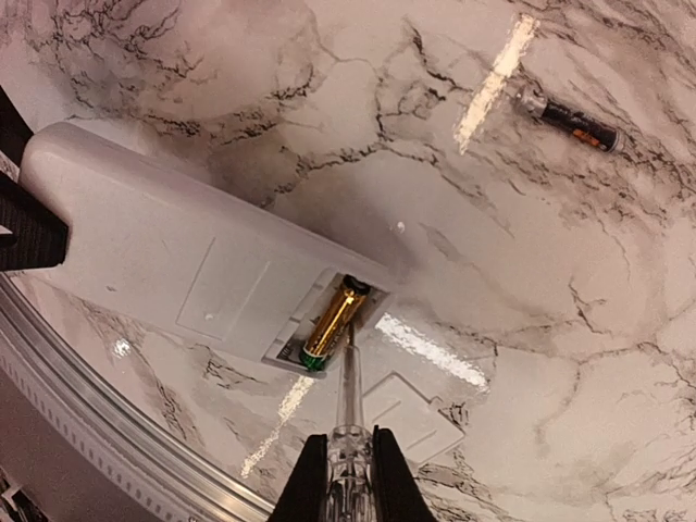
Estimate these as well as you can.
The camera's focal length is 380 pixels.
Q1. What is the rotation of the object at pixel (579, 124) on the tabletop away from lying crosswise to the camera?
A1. 18 deg.

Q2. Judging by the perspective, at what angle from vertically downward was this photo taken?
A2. 20 deg.

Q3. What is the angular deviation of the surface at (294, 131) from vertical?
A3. 90 deg.

